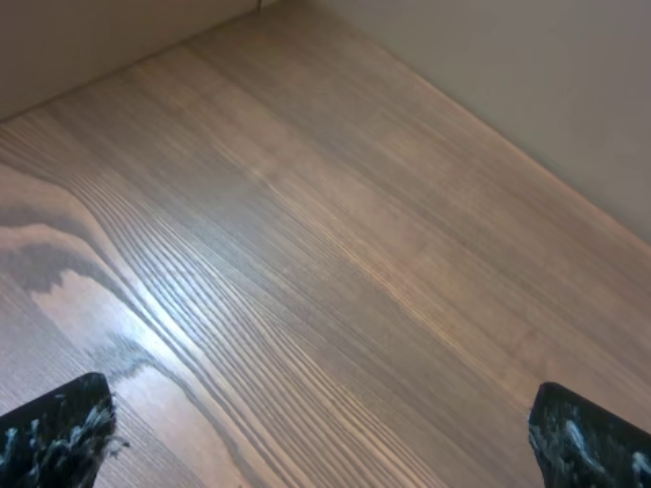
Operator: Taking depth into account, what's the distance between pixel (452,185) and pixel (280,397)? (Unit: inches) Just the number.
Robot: 15.3
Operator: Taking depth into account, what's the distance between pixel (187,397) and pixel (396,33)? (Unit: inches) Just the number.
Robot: 25.8
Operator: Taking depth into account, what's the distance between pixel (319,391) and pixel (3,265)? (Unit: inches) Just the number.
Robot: 13.4
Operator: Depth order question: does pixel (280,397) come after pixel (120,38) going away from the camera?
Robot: no
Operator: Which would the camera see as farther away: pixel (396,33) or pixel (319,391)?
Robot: pixel (396,33)
